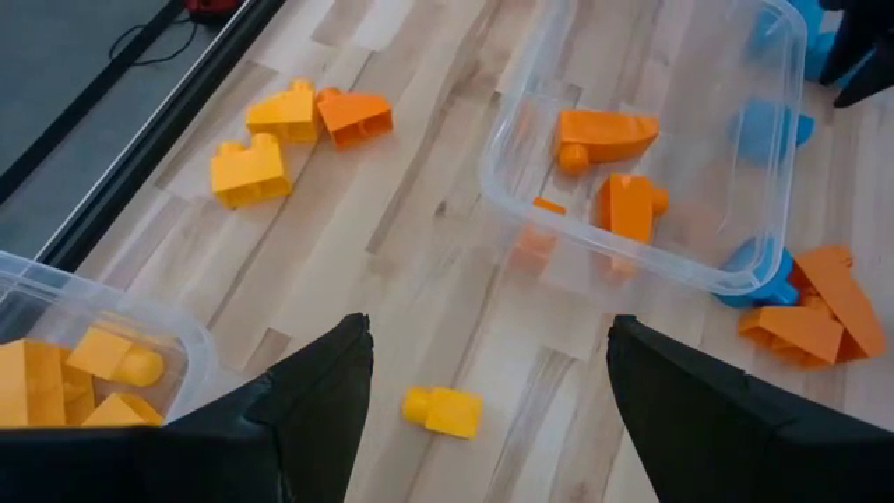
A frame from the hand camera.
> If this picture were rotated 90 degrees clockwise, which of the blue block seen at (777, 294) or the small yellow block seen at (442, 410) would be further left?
the small yellow block
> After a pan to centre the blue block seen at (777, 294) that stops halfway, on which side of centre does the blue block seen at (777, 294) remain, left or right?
right
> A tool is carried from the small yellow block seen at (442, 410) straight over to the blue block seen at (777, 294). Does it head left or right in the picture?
right
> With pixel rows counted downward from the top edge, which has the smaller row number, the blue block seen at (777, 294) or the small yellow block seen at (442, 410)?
the blue block
